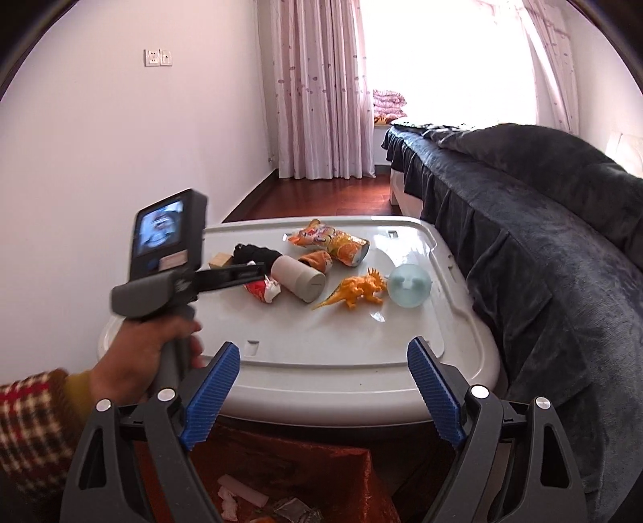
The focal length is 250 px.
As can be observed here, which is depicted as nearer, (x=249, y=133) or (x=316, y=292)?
(x=316, y=292)

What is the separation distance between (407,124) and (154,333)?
4.096 ft

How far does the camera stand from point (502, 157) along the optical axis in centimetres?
37.2

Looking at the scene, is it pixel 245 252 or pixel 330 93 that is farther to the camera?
pixel 330 93

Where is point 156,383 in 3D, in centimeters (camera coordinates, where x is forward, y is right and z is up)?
(14.8, -13.1, -8.1)

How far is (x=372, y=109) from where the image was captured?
158.6 cm

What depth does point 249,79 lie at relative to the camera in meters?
1.274

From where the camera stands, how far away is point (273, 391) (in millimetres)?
253

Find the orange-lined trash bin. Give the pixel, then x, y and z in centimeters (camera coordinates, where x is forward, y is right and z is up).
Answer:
(322, 463), at (25.3, -0.2, -23.4)

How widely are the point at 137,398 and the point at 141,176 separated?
2.740 ft

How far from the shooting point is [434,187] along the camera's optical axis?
54.3cm

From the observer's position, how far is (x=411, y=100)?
1650 mm

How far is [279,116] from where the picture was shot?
1.663 meters

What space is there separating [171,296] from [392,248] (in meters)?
0.407

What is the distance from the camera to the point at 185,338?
187 mm

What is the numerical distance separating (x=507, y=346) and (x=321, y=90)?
1972 mm

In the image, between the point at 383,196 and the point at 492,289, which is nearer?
the point at 492,289

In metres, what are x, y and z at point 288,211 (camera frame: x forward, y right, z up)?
(1.530, -0.223, 0.436)
